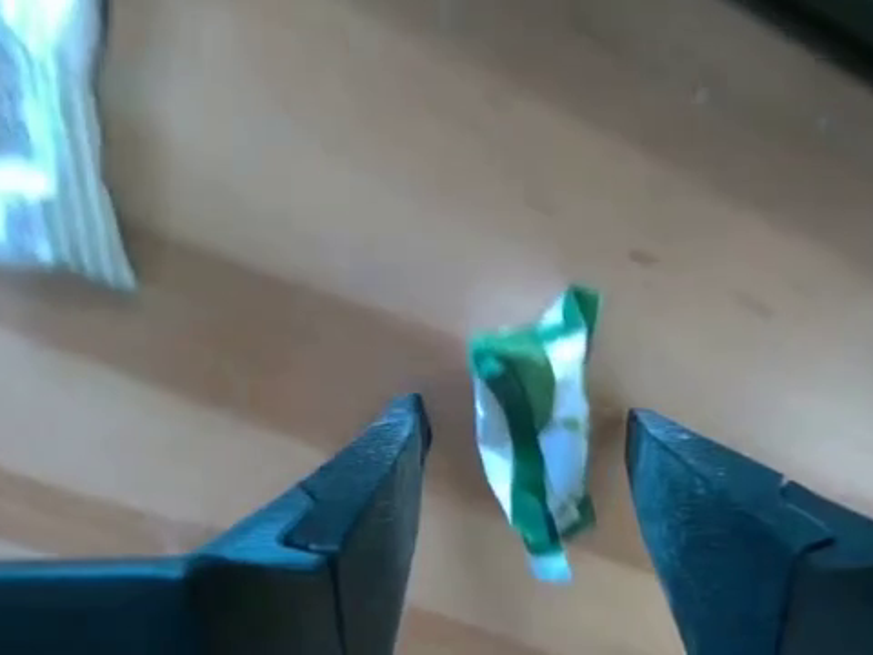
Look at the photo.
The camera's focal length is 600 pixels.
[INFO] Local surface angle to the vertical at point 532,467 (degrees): 81
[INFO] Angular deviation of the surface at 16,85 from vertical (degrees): 84
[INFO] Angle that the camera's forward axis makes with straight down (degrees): 21
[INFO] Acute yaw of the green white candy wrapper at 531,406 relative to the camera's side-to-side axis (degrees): 86
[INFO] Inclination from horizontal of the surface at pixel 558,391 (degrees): 14
